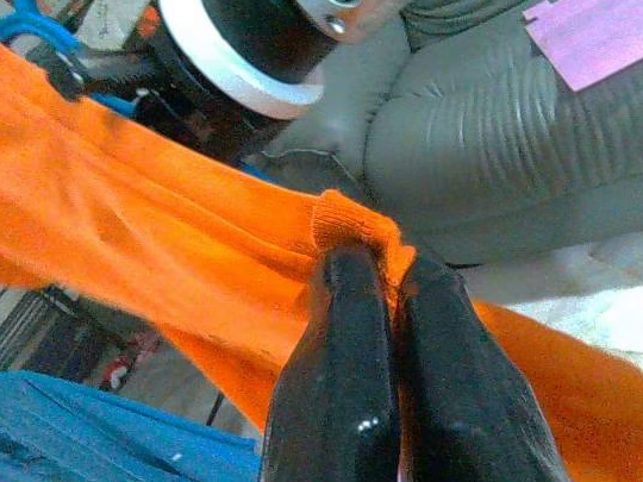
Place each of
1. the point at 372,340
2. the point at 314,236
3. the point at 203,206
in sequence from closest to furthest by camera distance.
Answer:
the point at 372,340 → the point at 314,236 → the point at 203,206

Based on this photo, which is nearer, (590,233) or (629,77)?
(629,77)

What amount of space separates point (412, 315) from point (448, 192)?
0.83 meters

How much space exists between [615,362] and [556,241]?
0.93 metres

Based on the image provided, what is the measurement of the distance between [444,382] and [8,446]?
924 millimetres

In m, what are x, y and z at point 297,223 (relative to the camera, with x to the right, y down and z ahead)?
(-0.006, -0.004, 0.115)

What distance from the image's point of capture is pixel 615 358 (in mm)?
104

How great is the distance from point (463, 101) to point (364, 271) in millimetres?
832

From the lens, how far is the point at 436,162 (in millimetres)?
844

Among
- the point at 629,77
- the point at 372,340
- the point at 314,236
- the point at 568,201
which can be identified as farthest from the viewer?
the point at 568,201

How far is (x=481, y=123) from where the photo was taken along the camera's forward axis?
78.9cm

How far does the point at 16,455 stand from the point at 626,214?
1.12 metres

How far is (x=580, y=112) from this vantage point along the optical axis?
697 millimetres

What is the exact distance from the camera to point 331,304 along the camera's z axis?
7.0 cm

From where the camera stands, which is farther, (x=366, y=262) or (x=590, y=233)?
(x=590, y=233)

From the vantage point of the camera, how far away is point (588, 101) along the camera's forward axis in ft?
2.25

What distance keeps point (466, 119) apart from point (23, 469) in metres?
0.94

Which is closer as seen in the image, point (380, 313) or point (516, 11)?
point (380, 313)

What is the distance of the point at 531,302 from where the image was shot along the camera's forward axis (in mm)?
985

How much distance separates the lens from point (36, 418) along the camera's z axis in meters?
0.72

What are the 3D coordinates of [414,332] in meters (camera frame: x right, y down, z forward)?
(0.013, 0.013, 0.067)

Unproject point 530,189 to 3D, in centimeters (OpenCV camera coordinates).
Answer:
(36.3, -8.9, 81.2)

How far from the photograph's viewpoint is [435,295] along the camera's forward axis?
0.07 metres
